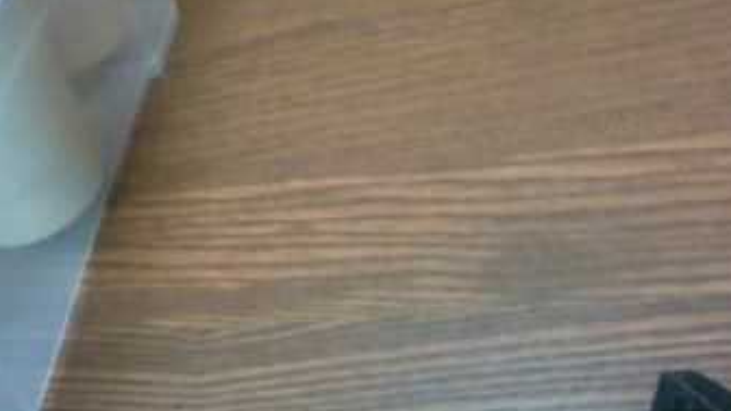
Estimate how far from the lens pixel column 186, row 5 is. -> Maybe 42.3 cm.
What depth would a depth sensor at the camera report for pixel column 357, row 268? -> Roughly 27.4 cm from the viewpoint.
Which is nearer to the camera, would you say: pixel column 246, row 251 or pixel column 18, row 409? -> Pixel column 18, row 409 is closer to the camera.
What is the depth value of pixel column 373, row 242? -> 28.1 cm from the camera.
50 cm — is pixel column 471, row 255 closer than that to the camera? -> yes
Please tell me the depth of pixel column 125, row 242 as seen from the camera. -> 30.4 cm or so.
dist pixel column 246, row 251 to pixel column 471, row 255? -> Close to 9.0 cm.
